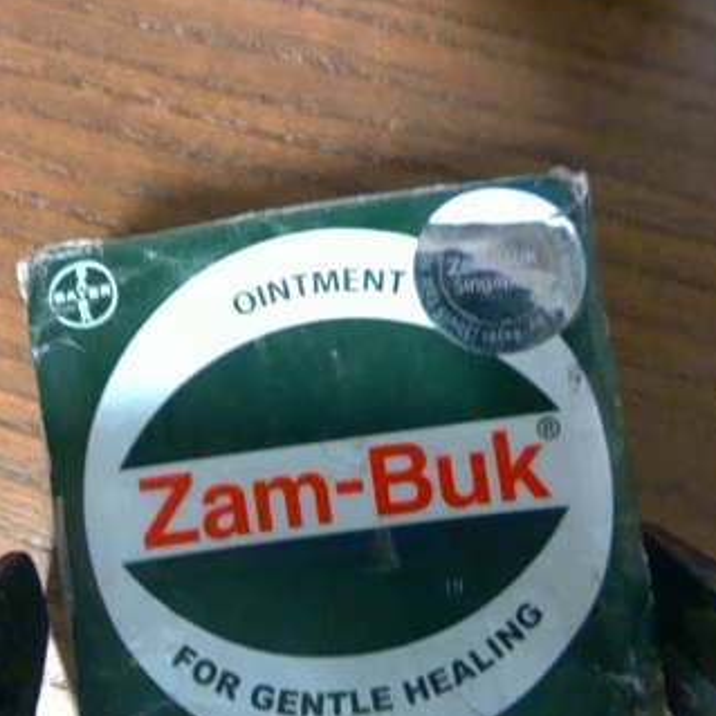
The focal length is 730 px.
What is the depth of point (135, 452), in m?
0.074
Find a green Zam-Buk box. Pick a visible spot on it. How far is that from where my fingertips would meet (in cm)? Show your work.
Where the fingertips would meet: pixel (310, 607), depth ≈ 9.5 cm
Green Zam-Buk box: pixel (355, 571), depth ≈ 7.2 cm
Forward = object depth − fingertip depth = 7.2 − 9.5 = -2.3 cm
Right of the fingertips ≈ 0.5 cm
Down from the fingertips ≈ -1.2 cm
Straight-line distance = √(forward² + right² + down²) = √((-2.3)² + 0.5² + (-1.2)²) = 2.6 cm
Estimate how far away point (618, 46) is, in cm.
10.2
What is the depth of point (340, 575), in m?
0.072
